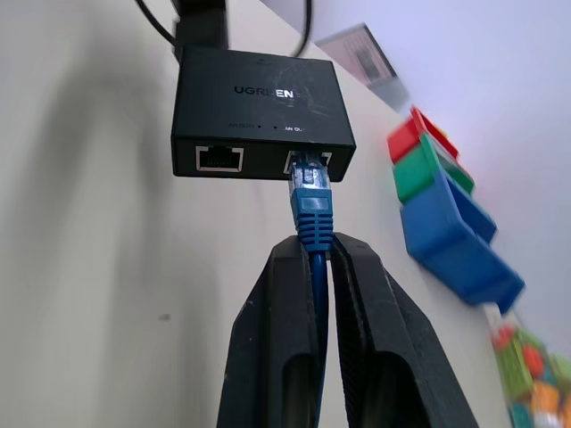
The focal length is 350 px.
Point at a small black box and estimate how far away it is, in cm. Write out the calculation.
Location: (248, 109)
Endpoints: (175, 111), (347, 117)
Size in the image = sqrt((347 - 175)^2 + (117 - 111)^2) = 172 px
Real size: about 6.2 cm
Depth = focal length * real size / size in the image = 350 * 6.2 / 172 = 12.6 cm
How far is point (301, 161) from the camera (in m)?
0.120
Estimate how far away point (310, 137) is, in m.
0.121
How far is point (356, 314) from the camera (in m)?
0.066
